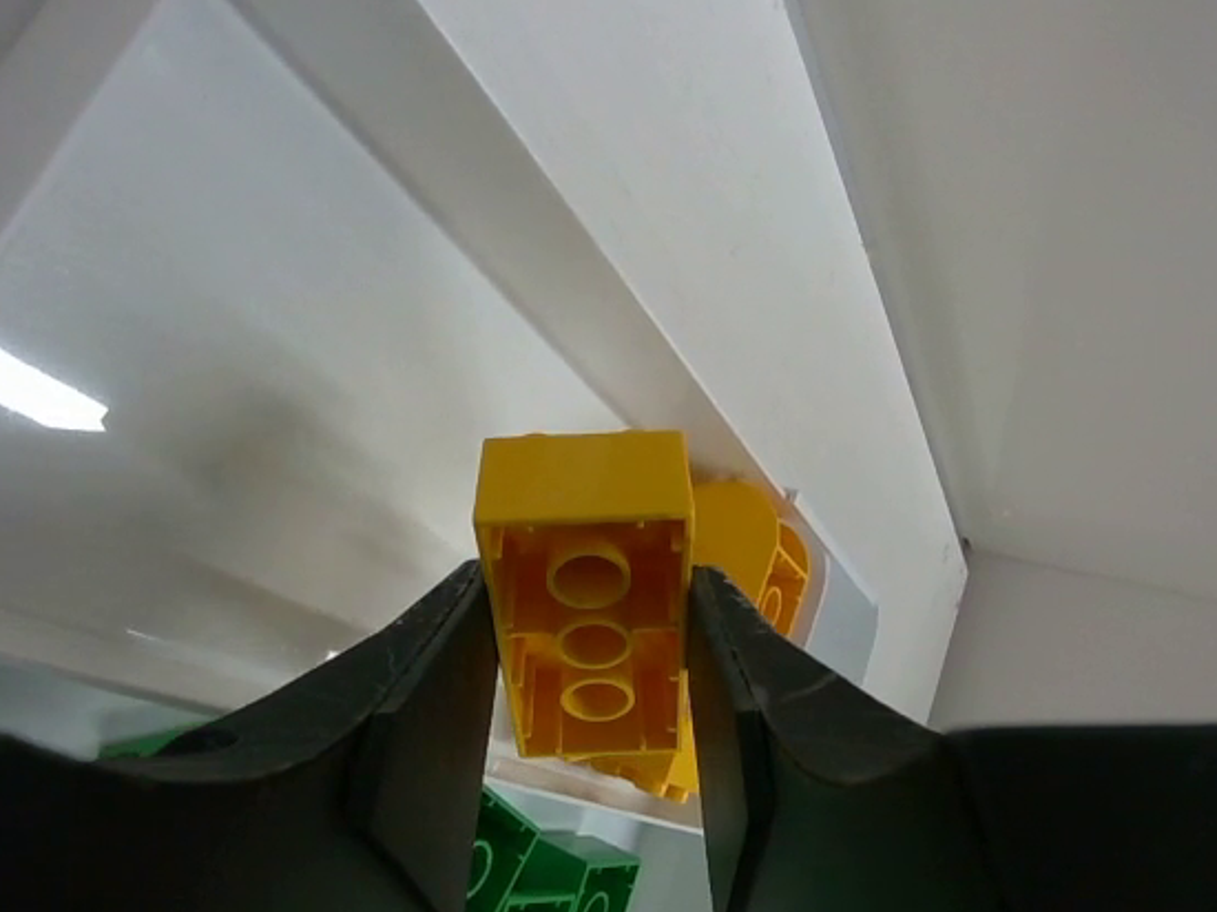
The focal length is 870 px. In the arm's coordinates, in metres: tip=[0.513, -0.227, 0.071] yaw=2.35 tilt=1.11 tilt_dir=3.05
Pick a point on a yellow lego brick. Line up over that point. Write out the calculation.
Yellow lego brick: at (583, 519)
Going straight down, the gripper lands at: (380, 524)
Error right in the picture ≈ -0.021 m, ignoring height (the point only appears right of the landing spot because of the viewpoint)
Error up in the picture ≈ 0.019 m
Picture right, in the arm's axes = (cos(yaw), sin(yaw)) = (cos(2.35), sin(2.35)) = (-0.703, 0.711)
Picture up, in the arm's axes = (-sin(yaw), cos(yaw)) = (-0.711, -0.703)
Move = error right * picture right + error up * picture up = -0.021 * (-0.703, 0.711) + 0.019 * (-0.711, -0.703) = (0.001, -0.028) m
Goal = tip + move = (0.513, -0.227) + (0.001, -0.028) = (0.514, -0.255) m
Length of the move = sqrt(0.001^2 + (-0.028)^2) = 0.028 m
Already lined up (within 0.02 m)? 0.028 >= 0.02, so no
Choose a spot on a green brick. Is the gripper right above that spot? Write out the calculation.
Green brick: at (583, 866)
Going straight down, the gripper lands at: (380, 524)
Error right in the picture ≈ 0.037 m
Error up in the picture ≈ -0.100 m
Picture right, in the arm's axes = (cos(yaw), sin(yaw)) = (cos(2.35), sin(2.35)) = (-0.703, 0.711)
Picture up, in the arm's axes = (-sin(yaw), cos(yaw)) = (-0.711, -0.703)
Move = error right * picture right + error up * picture up = 0.037 * (-0.703, 0.711) + (-0.100) * (-0.711, -0.703) = (0.045, 0.097) m
Goal = tip + move = (0.513, -0.227) + (0.045, 0.097) = (0.558, -0.130) m
Length of the move = sqrt(0.045^2 + 0.097^2) = 0.107 m
Lined up (within 0.02 m)? 0.107 >= 0.02, so no
